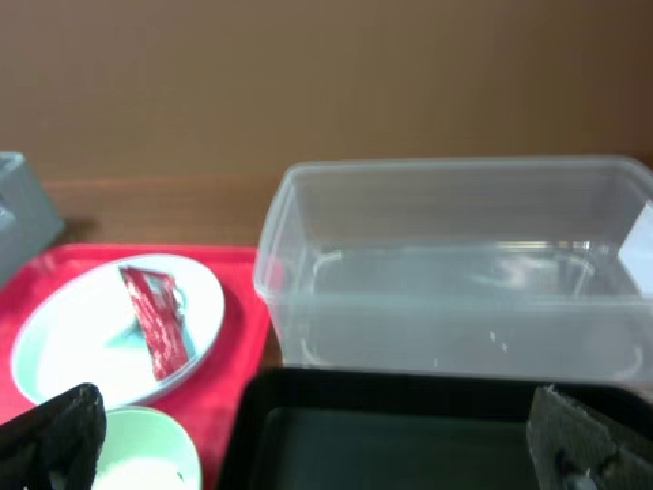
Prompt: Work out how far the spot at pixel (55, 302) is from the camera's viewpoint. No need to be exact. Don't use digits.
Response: forty-two centimetres

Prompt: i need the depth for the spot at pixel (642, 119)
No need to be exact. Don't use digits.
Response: fifty-seven centimetres

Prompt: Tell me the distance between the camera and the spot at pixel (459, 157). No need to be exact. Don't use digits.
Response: sixty-two centimetres

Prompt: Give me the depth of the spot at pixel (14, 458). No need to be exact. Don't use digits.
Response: seven centimetres

